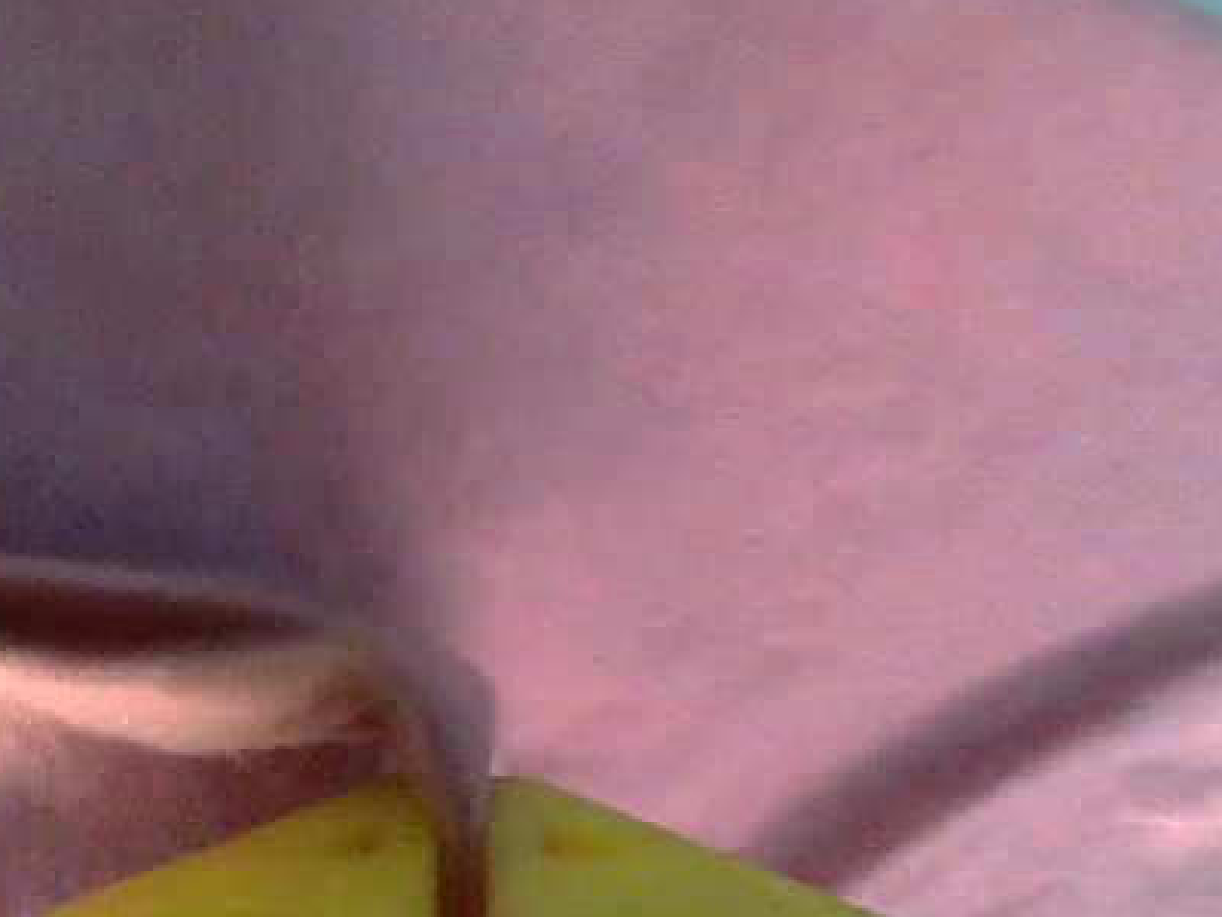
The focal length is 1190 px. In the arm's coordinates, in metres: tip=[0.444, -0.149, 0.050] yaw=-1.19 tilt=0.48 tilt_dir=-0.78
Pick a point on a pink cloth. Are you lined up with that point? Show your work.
Pink cloth: at (417, 698)
Spot straight below the gripper: (361, 707)
Gap right in the picture ≈ 0.007 m
Gap up in the picture ≈ -0.002 m
Picture right, in the arm's axes = (cos(yaw), sin(yaw)) = (cos(-1.19), sin(-1.19)) = (0.372, -0.928)
Picture up, in the arm's axes = (-sin(yaw), cos(yaw)) = (0.928, 0.372)
Move = gap right × picture right + gap up × picture up = 0.007 × (0.372, -0.928) + (-0.002) × (0.928, 0.372) = (0.001, -0.007) m
Goal = tip + move = (0.444, -0.149) + (0.001, -0.007) = (0.445, -0.156) m
Length of the move = √(0.001² + (-0.007)²) = 0.007 m
Lined up (within 0.02 m)? 0.007 < 0.02, so yes
